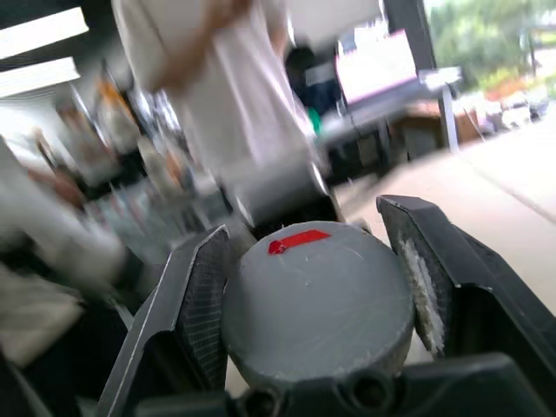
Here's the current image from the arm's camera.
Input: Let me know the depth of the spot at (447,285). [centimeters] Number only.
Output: 6.0
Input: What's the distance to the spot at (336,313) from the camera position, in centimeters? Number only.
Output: 7.6
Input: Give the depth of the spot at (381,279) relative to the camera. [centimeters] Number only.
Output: 8.0
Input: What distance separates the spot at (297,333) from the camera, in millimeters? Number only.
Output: 74
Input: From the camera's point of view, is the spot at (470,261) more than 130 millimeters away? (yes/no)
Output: No
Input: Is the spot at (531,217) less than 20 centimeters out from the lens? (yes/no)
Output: No
